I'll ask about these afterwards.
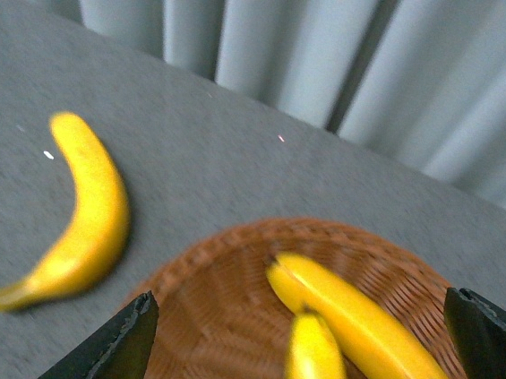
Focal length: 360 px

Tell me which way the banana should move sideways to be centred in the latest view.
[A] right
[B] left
B

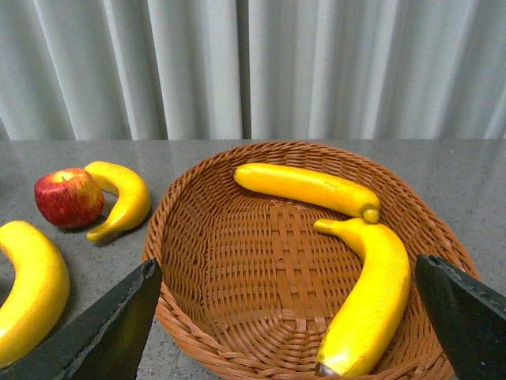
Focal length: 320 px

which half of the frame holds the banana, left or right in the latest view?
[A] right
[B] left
B

